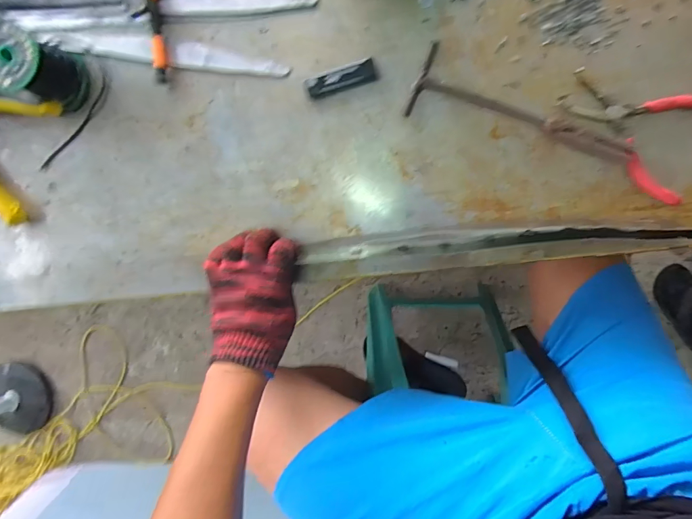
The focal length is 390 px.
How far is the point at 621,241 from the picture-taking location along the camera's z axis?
38.0 cm

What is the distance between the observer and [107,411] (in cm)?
143.1

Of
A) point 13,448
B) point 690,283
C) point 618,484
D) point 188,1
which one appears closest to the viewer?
point 618,484

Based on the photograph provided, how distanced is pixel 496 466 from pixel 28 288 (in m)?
0.613

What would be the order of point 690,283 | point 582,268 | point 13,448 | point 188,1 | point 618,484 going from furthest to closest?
point 13,448 → point 690,283 → point 582,268 → point 188,1 → point 618,484

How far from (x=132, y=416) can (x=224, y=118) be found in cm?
127.7

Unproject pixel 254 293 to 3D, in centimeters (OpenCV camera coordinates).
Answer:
(-9.1, 3.3, 39.2)

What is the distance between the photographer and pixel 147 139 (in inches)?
18.09

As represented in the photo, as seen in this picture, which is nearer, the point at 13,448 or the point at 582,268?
the point at 582,268

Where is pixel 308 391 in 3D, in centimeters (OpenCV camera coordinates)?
(-5.2, 18.6, 56.7)

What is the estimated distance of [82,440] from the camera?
146.4 cm

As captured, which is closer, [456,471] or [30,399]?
[456,471]

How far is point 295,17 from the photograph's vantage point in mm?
408

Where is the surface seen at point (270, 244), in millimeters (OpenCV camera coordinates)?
(-78, -16, 410)

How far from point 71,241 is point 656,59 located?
67.9 cm

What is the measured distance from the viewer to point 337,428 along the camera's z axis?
482 mm

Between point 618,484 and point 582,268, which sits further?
point 582,268

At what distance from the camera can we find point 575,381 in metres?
0.448

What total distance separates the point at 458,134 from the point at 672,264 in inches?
41.39

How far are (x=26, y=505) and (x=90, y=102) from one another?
1.508 m

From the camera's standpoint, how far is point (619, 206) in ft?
1.261

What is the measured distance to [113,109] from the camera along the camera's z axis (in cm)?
46.8

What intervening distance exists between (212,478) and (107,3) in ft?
1.645
